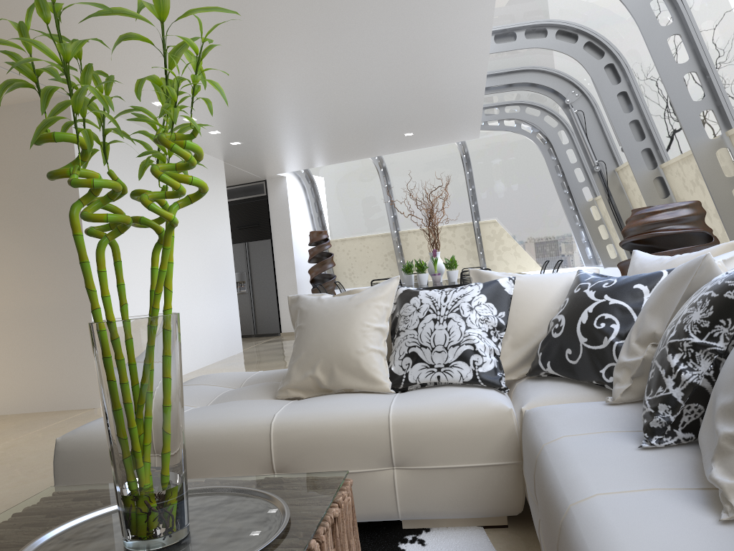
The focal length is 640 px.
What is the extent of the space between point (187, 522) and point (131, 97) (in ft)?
18.1

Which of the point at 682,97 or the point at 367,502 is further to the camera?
the point at 682,97

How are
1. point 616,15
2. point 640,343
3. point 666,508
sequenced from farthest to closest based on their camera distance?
point 616,15 → point 640,343 → point 666,508

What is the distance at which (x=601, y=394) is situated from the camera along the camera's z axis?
7.51 feet

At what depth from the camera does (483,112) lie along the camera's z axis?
30.6 feet

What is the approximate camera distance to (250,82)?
6039 mm

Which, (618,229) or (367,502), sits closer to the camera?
(367,502)

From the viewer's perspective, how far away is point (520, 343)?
2735 mm

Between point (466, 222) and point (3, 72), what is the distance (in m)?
7.98

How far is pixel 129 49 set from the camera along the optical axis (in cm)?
492

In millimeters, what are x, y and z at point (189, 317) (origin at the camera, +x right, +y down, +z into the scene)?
(-2215, 524, 7938)

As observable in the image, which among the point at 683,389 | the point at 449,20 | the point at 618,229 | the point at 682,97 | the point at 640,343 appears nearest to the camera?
the point at 683,389

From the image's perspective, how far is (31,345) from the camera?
235 inches

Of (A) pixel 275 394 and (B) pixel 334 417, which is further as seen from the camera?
(A) pixel 275 394

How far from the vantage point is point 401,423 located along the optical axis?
2.35 metres

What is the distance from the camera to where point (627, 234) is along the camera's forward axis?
159 inches

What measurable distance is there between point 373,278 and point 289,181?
2.52m

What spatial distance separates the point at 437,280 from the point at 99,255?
7510 millimetres

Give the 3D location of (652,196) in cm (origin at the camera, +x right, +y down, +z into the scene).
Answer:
(273, -75, 608)

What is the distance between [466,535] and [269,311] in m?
9.79

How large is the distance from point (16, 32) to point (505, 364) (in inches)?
159

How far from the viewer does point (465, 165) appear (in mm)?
11057

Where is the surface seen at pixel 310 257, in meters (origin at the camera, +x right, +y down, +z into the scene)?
(-1.00, -0.32, 11.12)
